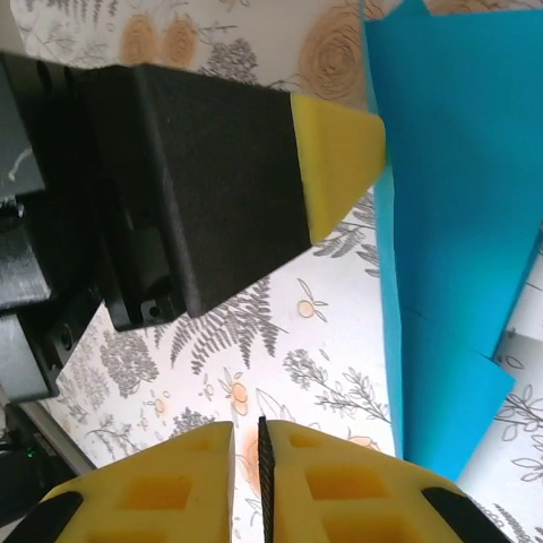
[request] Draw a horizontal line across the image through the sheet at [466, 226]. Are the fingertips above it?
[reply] No.
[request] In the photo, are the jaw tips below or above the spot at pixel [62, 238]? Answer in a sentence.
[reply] The jaw tips appear below the spot at pixel [62, 238] in the photo.
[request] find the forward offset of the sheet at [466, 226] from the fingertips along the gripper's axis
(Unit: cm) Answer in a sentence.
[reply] Along the gripper's pointing direction, the sheet at [466, 226] lies ahead of the fingertips by 6.5 centimetres.
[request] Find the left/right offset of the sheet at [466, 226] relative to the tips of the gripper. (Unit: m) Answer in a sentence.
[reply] The left/right gap between the gripper fingers and the sheet at [466, 226] measures 0.071 metres to the right.
